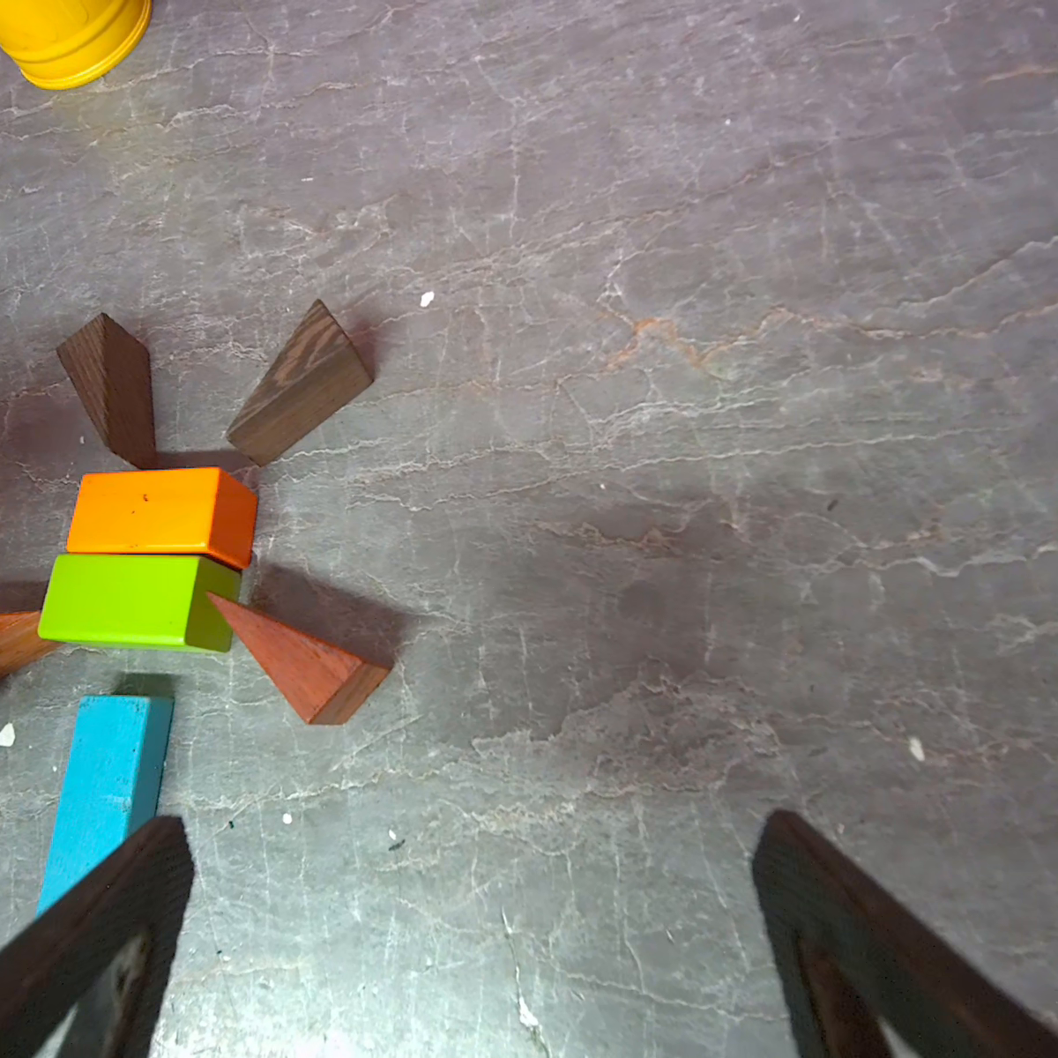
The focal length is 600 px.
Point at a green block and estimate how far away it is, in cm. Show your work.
Location: (122, 600)
Edges: (46, 596), (212, 604)
Apparent span = sqrt((212 - 46)**2 + (604 - 596)**2) = 166 px
Real span ~ 6.4 cm
Distance = focal length * real span / apparent span = 600 * 6.4 / 166 = 23.1 cm
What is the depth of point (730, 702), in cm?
19.4
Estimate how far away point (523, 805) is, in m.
0.197
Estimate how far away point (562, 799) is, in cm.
19.5
